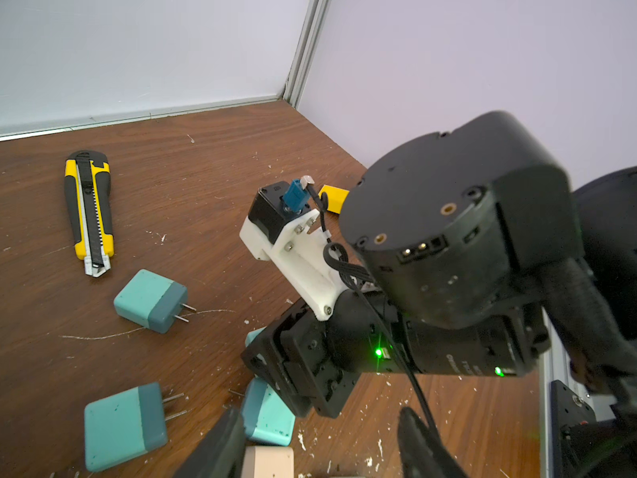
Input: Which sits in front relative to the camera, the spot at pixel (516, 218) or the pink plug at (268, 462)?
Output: The spot at pixel (516, 218)
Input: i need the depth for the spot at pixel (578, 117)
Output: 44.9 centimetres
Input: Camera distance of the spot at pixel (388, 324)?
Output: 14.9 centimetres
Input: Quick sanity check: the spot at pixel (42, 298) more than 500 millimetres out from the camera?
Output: No
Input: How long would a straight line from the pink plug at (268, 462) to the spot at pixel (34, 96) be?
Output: 45.7 centimetres
